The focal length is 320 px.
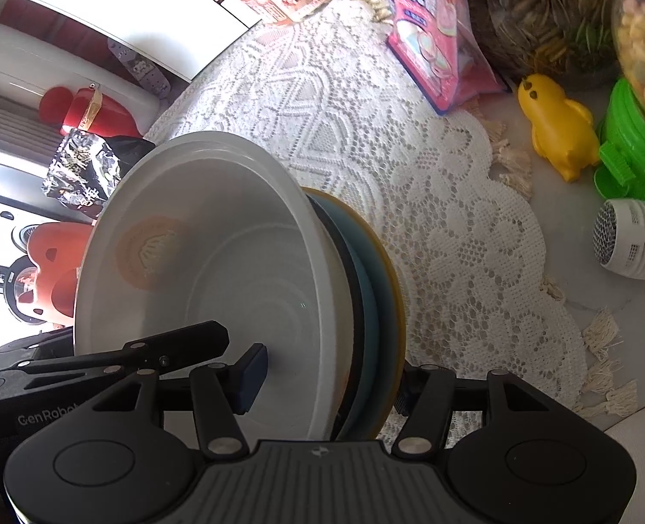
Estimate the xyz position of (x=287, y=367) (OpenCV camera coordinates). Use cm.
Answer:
(-1.5, 4.5, 13.1)

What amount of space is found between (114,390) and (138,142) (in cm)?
51.2

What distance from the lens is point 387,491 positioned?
0.041 meters

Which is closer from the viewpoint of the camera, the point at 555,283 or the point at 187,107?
the point at 555,283

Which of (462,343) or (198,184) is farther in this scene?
(462,343)

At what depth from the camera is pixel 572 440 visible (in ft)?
0.147

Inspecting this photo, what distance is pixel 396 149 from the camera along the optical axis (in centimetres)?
22.0

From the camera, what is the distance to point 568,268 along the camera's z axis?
0.141 meters

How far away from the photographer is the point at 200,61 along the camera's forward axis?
1366 mm

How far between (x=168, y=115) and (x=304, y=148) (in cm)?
36.6

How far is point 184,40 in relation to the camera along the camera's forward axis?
3.978ft

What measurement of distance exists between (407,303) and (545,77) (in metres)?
0.173

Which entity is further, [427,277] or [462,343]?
[427,277]

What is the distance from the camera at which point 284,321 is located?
138 mm

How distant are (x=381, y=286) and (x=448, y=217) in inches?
4.38

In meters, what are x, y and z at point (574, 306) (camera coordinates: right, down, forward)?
(0.138, 0.023, 0.135)

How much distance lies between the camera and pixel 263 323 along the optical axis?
14.4 cm

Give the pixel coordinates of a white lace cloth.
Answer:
[467,243]
